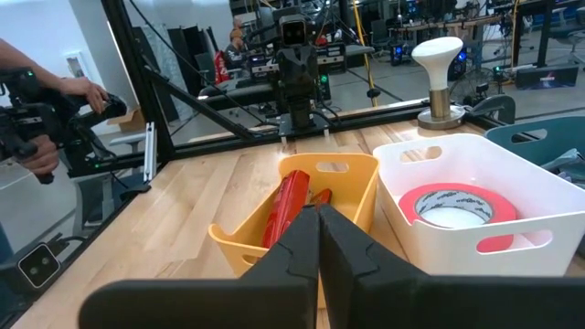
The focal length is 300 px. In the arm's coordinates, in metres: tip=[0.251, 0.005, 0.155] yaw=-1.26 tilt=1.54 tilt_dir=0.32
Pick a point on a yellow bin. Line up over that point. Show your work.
Yellow bin: pixel (344, 173)
Spot straight below the gripper: below the picture
Offset right in the picture: about 0.045 m
Offset up in the picture: about 0.280 m
Picture right, in the arm's axes = (cos(yaw), sin(yaw)) = (cos(-1.26), sin(-1.26)) = (0.306, -0.952)
Picture up, in the arm's axes = (-sin(yaw), cos(yaw)) = (0.952, 0.306)
Move = offset right * picture right + offset up * picture up = 0.045 * (0.306, -0.952) + 0.280 * (0.952, 0.306) = (0.280, 0.043) m
New position = tip + move = (0.251, 0.005) + (0.280, 0.043) = (0.531, 0.048) m
Length of the move = sqrt(0.280^2 + 0.043^2) = 0.283 m
Lined up before moving (within 0.02 m)? 0.283 >= 0.02, so no
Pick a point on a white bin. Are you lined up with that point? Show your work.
White bin: pixel (473, 163)
Spot straight below the gripper: below the picture
Offset right in the picture: about 0.211 m
Offset up in the picture: about 0.263 m
Picture right, in the arm's axes = (cos(yaw), sin(yaw)) = (cos(-1.26), sin(-1.26)) = (0.306, -0.952)
Picture up, in the arm's axes = (-sin(yaw), cos(yaw)) = (0.952, 0.306)
Move = offset right * picture right + offset up * picture up = 0.211 * (0.306, -0.952) + 0.263 * (0.952, 0.306) = (0.315, -0.120) m
New position = tip + move = (0.251, 0.005) + (0.315, -0.120) = (0.566, -0.115) m
Length of the move = sqrt(0.315^2 + (-0.120)^2) = 0.337 m
Lined up (within 0.02 m)? 0.337 >= 0.02, so no
